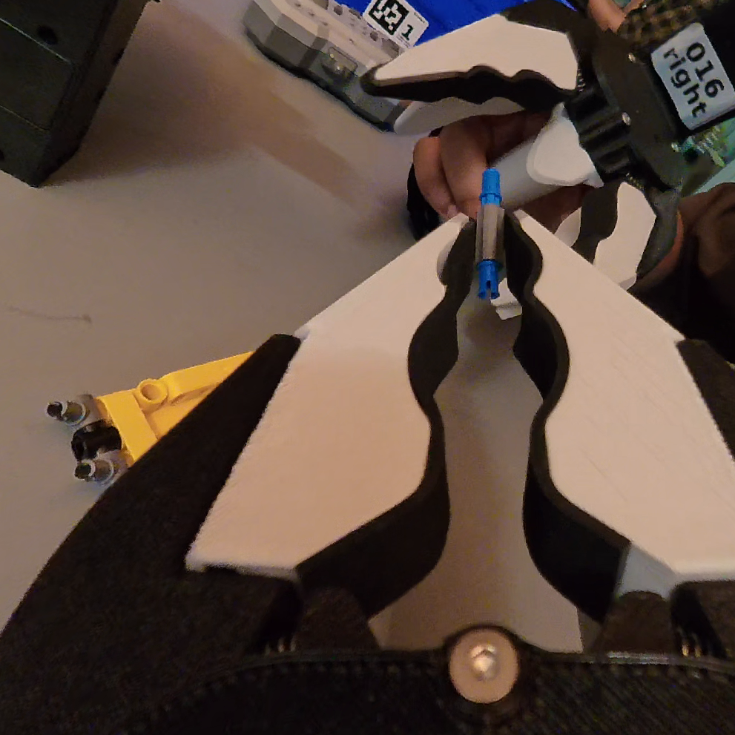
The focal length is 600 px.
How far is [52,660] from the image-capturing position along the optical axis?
0.222ft

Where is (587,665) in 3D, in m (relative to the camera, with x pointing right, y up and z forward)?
(0.020, -0.026, 0.053)

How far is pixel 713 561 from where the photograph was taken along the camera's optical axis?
6.1 centimetres

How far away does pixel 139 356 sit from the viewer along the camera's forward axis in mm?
192

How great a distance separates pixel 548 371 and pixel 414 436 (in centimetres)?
2.9

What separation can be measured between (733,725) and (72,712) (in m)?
0.056

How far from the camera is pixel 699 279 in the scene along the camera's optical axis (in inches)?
15.92

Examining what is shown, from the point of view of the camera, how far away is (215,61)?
0.984 feet

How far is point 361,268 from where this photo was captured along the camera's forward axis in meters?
0.273

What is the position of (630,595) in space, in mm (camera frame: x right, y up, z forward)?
(27, -23, 60)

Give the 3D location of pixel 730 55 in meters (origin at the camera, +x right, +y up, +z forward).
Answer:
(0.146, 0.126, 0.201)

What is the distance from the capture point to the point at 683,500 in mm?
67

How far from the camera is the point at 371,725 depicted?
5.4cm

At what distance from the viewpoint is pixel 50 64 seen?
0.564 feet
